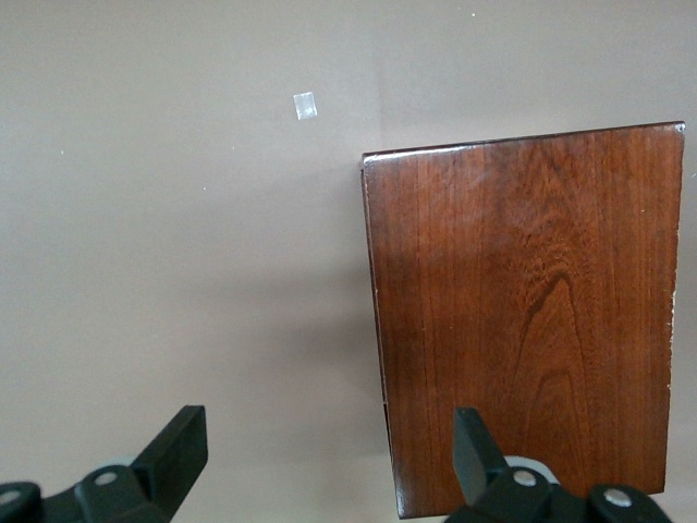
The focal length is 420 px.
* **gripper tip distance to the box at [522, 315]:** 253 millimeters.
